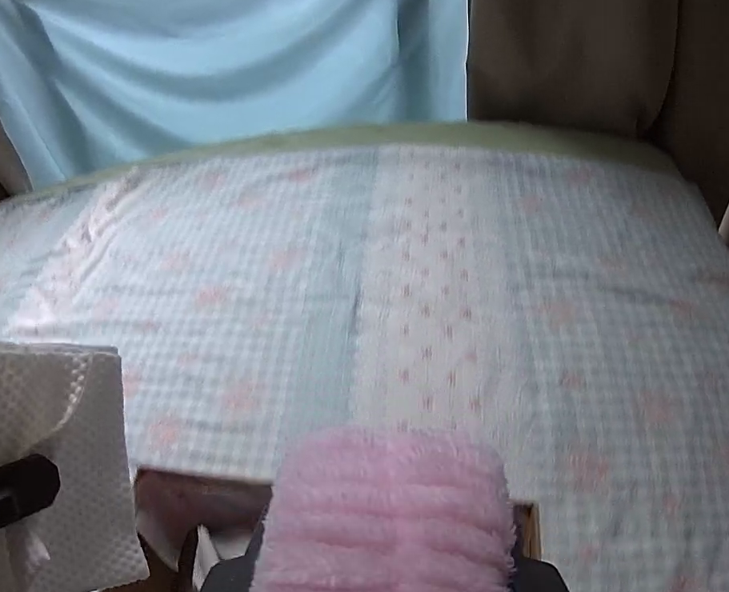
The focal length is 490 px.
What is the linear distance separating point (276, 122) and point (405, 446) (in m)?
1.161

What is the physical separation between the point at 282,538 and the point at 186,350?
0.524 metres

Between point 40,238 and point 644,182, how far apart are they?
1103mm

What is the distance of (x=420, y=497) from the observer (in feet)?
0.282

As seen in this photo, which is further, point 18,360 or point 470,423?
point 470,423

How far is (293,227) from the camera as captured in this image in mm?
696

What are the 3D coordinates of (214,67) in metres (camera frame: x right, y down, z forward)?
(-0.349, -0.554, 1.038)

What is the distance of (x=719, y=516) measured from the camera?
338 millimetres

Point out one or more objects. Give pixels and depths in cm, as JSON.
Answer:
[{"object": "light blue sheet", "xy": [219, 26], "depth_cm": 96.2}, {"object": "fluffy pink cloth", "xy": [383, 586], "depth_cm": 7.1}]

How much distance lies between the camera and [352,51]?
1008 millimetres

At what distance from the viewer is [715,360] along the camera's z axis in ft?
1.500

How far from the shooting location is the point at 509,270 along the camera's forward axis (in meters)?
0.591

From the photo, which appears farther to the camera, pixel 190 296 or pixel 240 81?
pixel 240 81

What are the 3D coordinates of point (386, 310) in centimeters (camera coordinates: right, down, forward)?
(2.5, 1.7, 56.7)

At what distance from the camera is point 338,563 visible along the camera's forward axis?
75mm

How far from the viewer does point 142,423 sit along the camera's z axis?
1.637ft

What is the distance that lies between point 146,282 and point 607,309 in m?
0.614

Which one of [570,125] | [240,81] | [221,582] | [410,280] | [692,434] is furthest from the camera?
[240,81]
